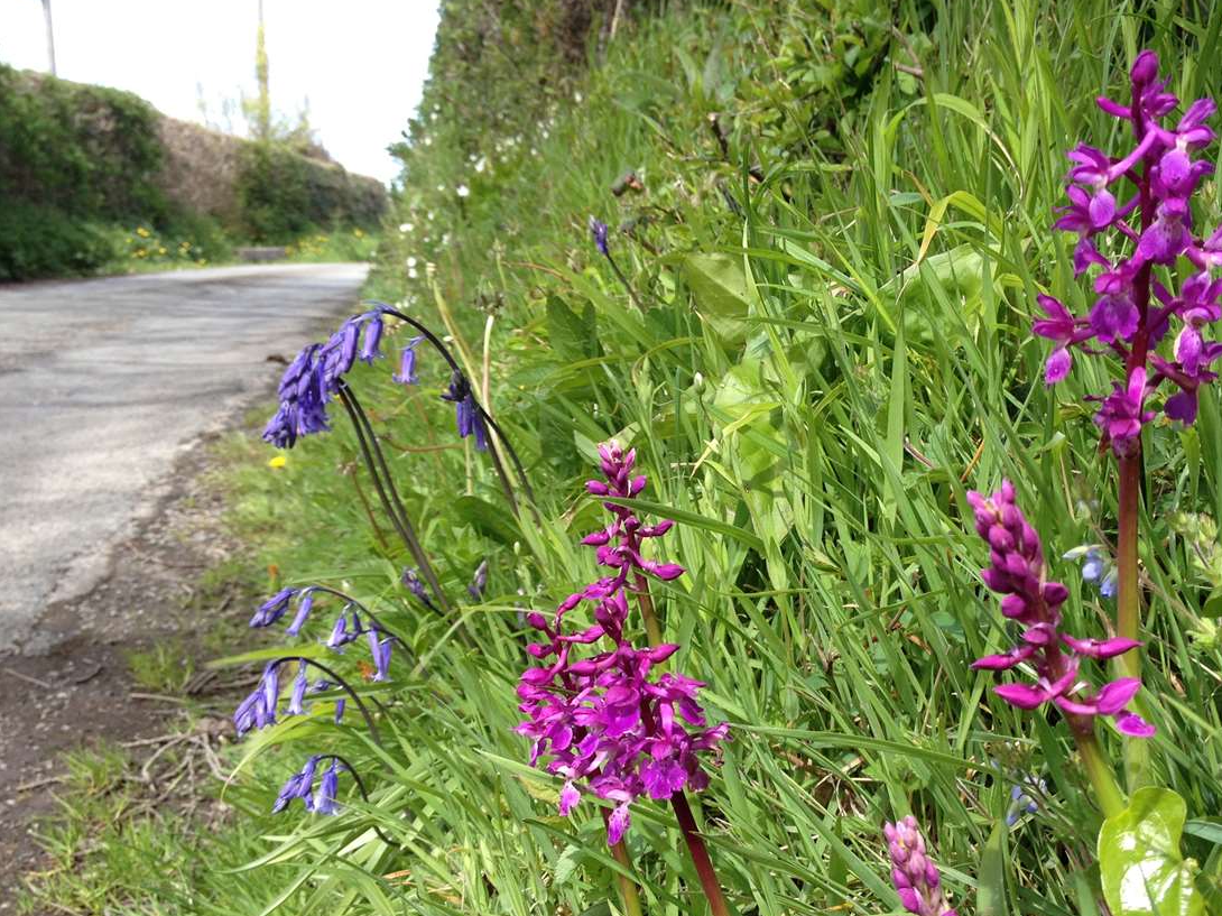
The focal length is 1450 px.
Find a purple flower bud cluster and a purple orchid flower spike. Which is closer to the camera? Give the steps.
Purple flower bud cluster: at (614, 684), depth ≈ 37.3 cm
Purple orchid flower spike: at (1142, 265), depth ≈ 31.5 cm
Comparison: 31.5 < 37.3
Closer: purple orchid flower spike
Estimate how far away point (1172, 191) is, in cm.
30.6
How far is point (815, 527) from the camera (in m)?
0.507
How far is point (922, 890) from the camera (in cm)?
30.1
